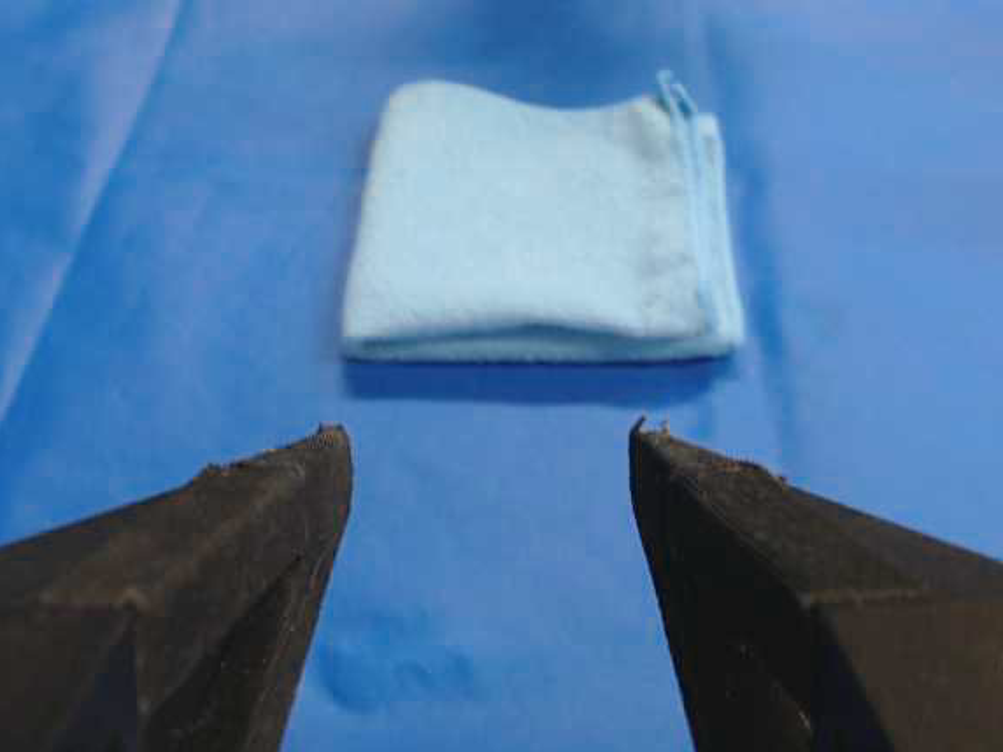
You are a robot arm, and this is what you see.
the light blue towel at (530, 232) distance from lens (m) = 0.437
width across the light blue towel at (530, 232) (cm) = 14.6
